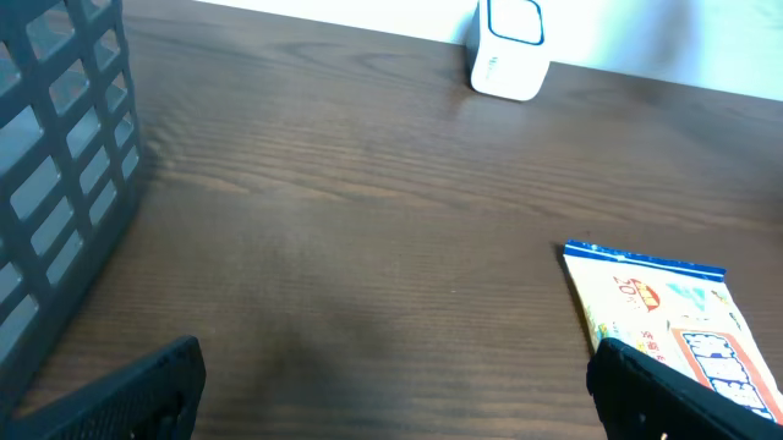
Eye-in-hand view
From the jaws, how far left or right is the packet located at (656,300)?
right by 18.9 cm
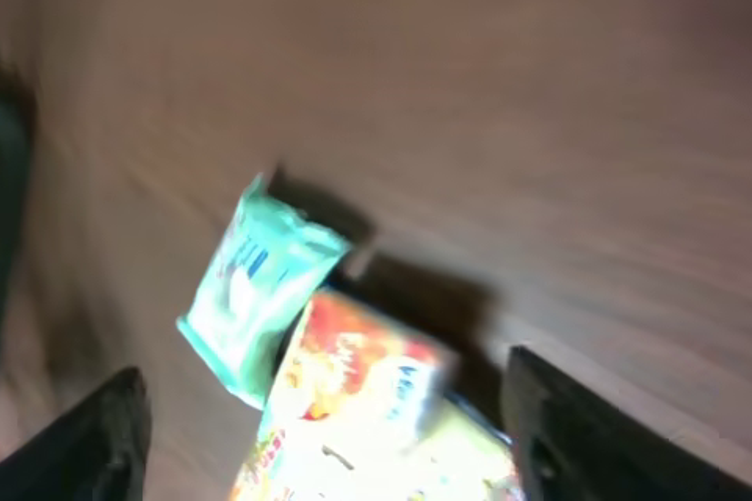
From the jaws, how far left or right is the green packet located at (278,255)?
left by 1.9 cm
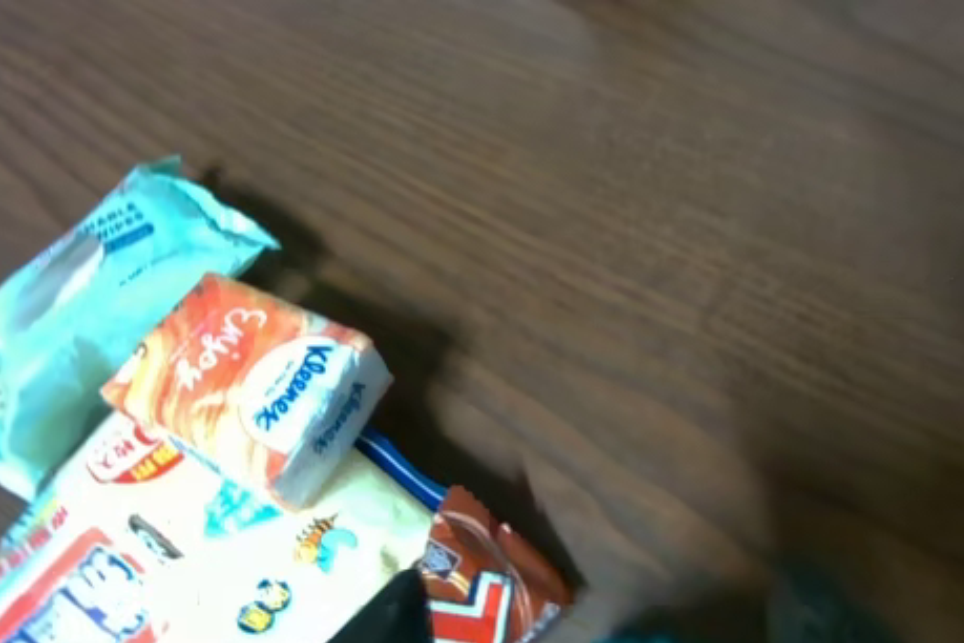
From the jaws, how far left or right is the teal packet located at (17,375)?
left by 19.0 cm
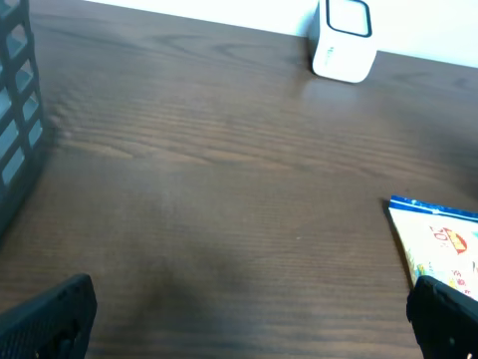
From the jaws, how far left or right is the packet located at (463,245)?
right by 18.9 cm
